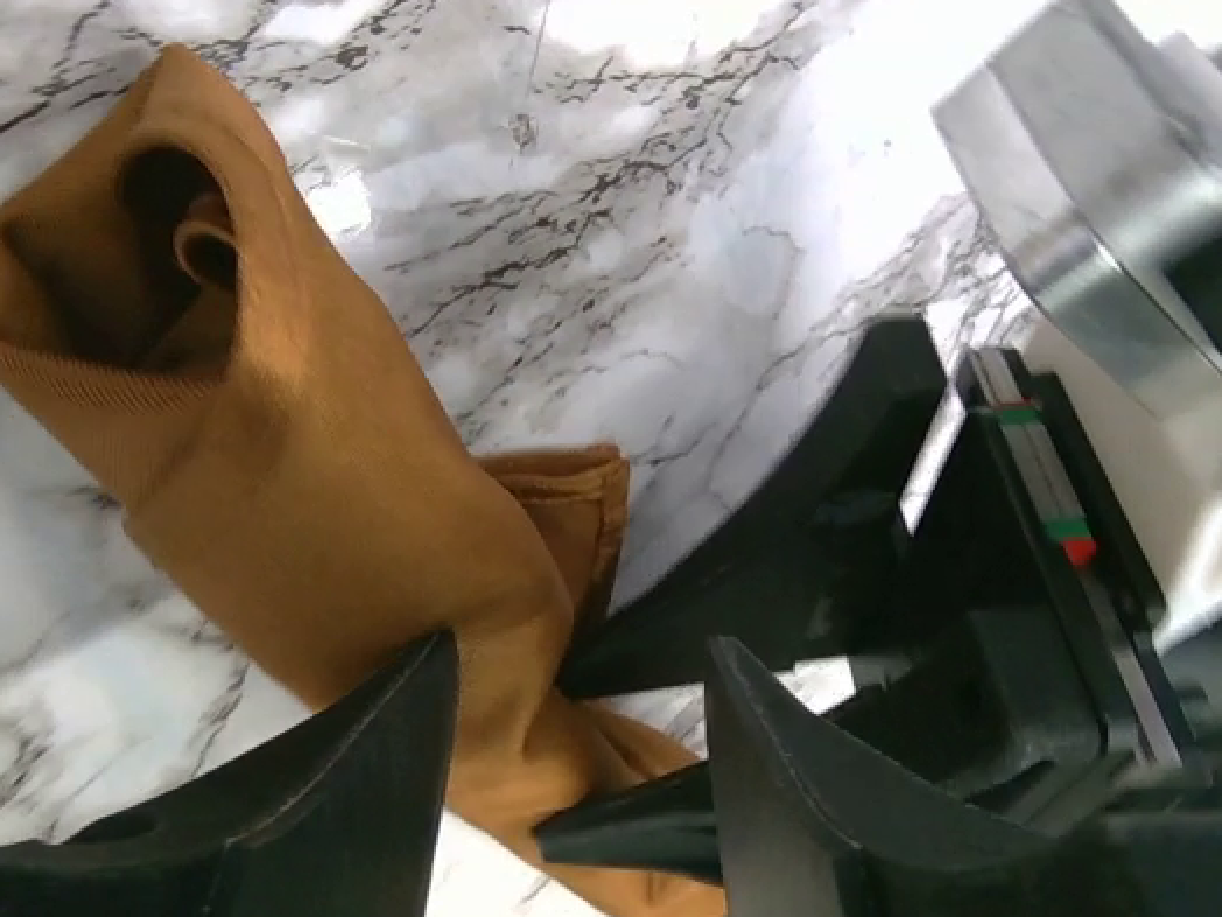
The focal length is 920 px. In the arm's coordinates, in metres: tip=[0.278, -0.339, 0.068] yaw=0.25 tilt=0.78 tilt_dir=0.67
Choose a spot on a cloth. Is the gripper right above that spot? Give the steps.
Cloth: pixel (169, 311)
Spot straight below the gripper: (512, 603)
Error right in the picture ≈ -0.036 m
Error up in the picture ≈ 0.055 m
Picture right, in the arm's axes = (cos(yaw), sin(yaw)) = (cos(0.25), sin(0.25)) = (0.969, 0.247)
Picture up, in the arm's axes = (-sin(yaw), cos(yaw)) = (-0.247, 0.969)
Move = error right × picture right + error up × picture up = -0.036 × (0.969, 0.247) + 0.055 × (-0.247, 0.969) = (-0.048, 0.044) m
Target = tip + move = (0.278, -0.339) + (-0.048, 0.044) = (0.230, -0.295) m
Distance to move = √((-0.048)² + 0.044²) = 0.065 m
Lined up (within 0.02 m)? 0.065 ≥ 0.02, so no
